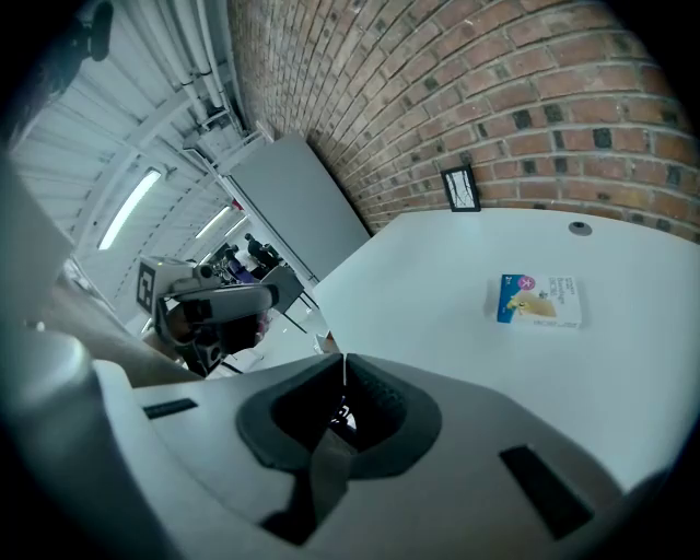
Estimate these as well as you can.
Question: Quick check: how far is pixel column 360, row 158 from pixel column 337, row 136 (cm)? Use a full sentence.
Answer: From pixel column 360, row 158 to pixel column 337, row 136 it is 18.3 cm.

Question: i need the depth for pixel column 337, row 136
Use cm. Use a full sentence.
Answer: Pixel column 337, row 136 appears at a camera distance of 72.9 cm.

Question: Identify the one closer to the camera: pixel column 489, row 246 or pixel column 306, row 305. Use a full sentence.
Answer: Looking at pixel column 489, row 246 and pixel column 306, row 305, what sits nearer the lens is pixel column 489, row 246.

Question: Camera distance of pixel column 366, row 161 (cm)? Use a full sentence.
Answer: Relative to the camera, pixel column 366, row 161 sits at a depth of 73.6 cm.

